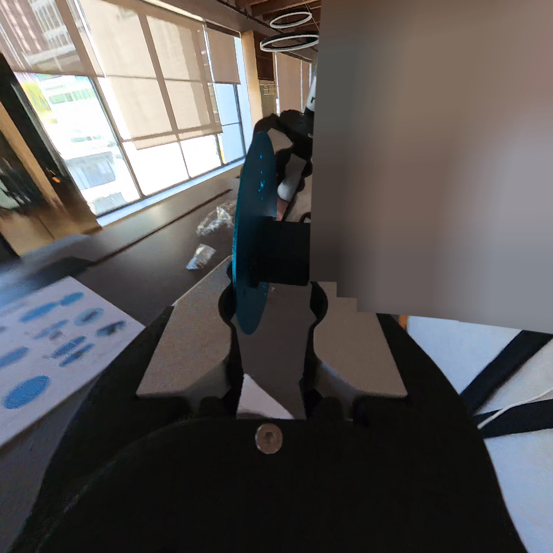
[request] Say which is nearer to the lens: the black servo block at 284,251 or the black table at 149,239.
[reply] the black servo block
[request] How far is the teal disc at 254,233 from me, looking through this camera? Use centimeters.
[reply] 11.8 cm
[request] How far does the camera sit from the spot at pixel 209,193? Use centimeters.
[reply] 87.7 cm
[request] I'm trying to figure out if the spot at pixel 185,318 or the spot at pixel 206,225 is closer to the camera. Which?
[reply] the spot at pixel 185,318
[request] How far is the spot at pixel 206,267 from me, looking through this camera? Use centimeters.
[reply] 45.2 cm
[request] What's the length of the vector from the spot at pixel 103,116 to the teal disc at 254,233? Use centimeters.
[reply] 444.4 cm
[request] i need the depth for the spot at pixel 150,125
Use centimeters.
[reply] 378.5 cm
